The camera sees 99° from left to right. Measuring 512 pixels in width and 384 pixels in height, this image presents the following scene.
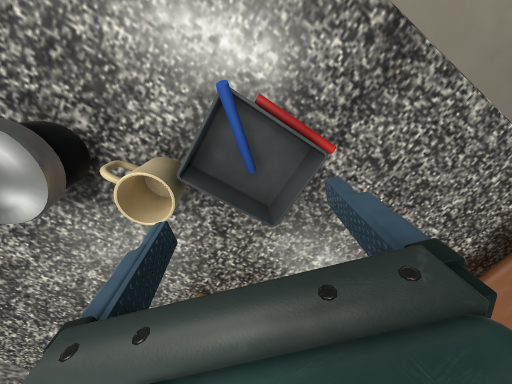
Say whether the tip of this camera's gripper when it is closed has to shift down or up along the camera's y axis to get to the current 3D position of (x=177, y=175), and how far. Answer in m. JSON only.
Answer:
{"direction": "up", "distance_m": 0.038}

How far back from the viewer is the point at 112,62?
1.052ft

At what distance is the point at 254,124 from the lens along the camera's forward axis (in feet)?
1.191

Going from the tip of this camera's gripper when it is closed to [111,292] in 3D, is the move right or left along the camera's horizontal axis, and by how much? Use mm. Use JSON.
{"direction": "left", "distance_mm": 58}

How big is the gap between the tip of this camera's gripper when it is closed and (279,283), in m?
0.092

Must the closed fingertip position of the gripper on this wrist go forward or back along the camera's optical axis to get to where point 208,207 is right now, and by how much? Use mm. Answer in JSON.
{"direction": "forward", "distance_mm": 274}

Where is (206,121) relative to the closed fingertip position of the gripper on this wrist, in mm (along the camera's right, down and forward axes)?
(-61, -109, 139)

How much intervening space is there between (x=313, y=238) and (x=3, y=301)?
2.351 ft

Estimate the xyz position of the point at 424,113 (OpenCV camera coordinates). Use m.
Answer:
(0.293, -0.137, 0.376)

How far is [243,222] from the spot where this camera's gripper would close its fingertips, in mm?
297

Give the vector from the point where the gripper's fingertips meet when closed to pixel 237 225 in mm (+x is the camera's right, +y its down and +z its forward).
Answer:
(-33, 55, 295)

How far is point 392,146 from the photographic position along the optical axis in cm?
39.7

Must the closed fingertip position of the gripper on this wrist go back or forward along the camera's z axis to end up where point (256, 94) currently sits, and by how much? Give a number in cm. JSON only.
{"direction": "forward", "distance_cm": 19.7}

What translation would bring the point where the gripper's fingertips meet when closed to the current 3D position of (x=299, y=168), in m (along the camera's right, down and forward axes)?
(0.083, -0.056, 0.233)

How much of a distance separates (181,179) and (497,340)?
0.325m

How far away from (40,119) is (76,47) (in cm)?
13.1

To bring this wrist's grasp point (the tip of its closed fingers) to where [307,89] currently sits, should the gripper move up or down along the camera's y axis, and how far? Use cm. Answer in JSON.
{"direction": "up", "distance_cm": 18.0}

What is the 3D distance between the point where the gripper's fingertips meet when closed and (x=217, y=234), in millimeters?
319

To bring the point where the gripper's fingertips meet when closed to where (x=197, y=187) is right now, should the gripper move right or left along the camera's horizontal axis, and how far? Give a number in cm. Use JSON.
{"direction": "left", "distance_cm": 8.3}

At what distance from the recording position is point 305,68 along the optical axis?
33.8 centimetres
